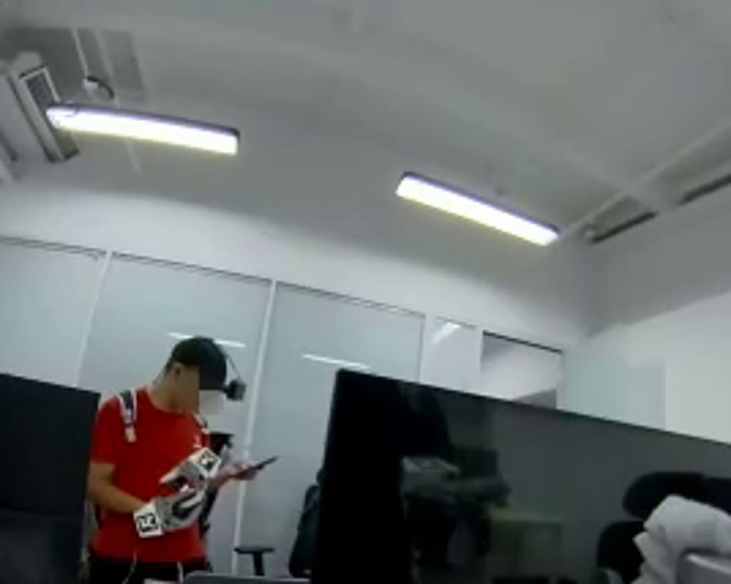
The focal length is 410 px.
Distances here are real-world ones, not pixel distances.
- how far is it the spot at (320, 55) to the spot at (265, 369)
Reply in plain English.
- 1.99 meters
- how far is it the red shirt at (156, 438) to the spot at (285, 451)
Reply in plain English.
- 1.44 meters
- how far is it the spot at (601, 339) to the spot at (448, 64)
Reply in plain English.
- 2.28 meters
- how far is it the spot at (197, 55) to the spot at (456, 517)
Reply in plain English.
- 3.34 meters
